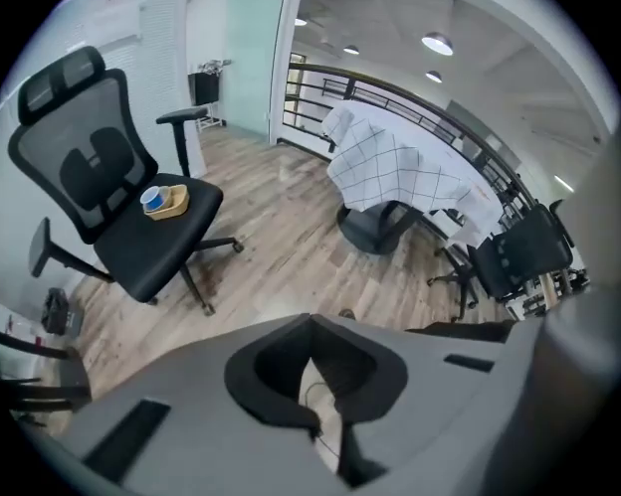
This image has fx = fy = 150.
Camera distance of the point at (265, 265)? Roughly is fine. 85 centimeters
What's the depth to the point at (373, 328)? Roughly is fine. 8 centimeters
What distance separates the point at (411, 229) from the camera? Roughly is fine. 126 centimeters
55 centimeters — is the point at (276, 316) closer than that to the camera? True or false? false
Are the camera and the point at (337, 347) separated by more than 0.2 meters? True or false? false
